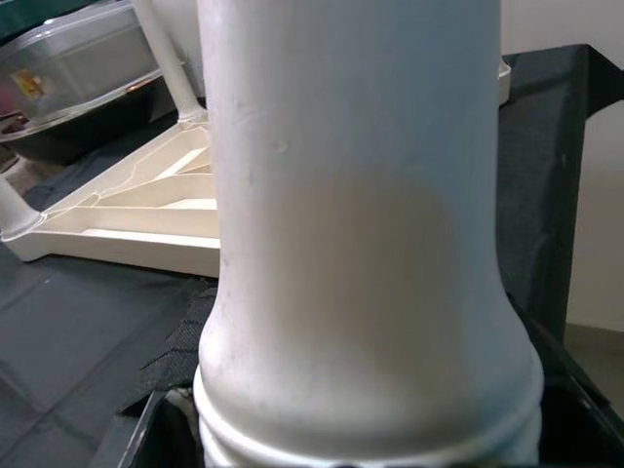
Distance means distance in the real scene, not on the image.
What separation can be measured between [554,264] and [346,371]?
0.22 m

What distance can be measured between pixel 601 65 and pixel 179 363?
580 mm

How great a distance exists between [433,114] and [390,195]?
0.01m

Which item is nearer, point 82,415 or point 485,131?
point 485,131

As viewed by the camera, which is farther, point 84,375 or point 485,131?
point 84,375

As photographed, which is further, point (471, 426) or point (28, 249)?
point (28, 249)

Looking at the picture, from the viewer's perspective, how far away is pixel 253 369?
0.07 metres

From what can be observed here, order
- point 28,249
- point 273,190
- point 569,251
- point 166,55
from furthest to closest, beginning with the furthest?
point 166,55
point 28,249
point 569,251
point 273,190

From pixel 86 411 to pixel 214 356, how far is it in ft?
0.85

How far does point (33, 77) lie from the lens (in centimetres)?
71.8

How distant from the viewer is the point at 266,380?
0.07m

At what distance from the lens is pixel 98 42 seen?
0.71m

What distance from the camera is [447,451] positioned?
0.06 metres

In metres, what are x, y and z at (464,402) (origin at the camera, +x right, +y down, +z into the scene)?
(0.024, 0.028, 0.066)

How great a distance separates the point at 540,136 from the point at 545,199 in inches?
4.16

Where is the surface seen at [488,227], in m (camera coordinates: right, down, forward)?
(0.031, -0.001, 0.071)

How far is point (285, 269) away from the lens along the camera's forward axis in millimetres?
65

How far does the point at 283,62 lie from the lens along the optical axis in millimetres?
56

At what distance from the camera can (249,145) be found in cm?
6.2

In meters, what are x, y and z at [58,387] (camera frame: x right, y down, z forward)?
(-0.191, 0.112, 0.293)

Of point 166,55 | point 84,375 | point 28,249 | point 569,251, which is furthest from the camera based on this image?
point 166,55

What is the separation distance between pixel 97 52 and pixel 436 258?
84.4 centimetres

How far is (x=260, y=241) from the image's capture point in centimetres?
6.5
